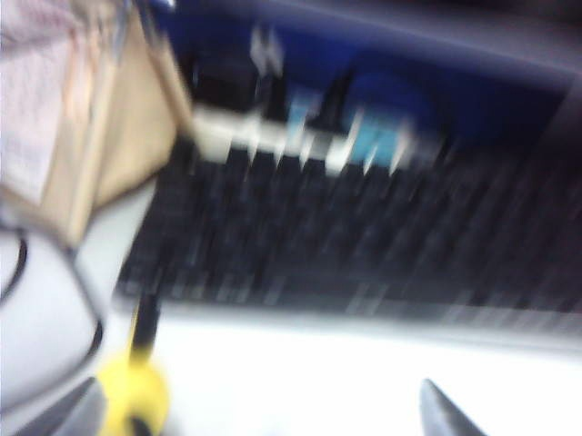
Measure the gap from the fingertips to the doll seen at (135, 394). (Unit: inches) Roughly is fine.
around 3 in
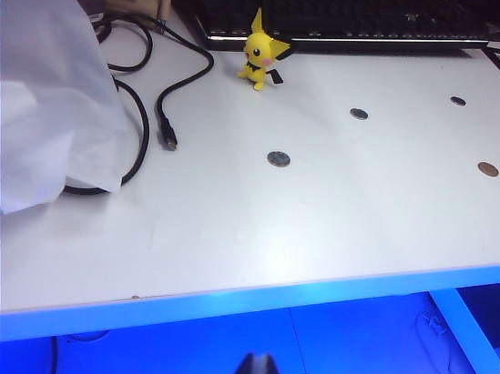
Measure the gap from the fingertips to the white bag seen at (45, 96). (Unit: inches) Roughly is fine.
around 10 in
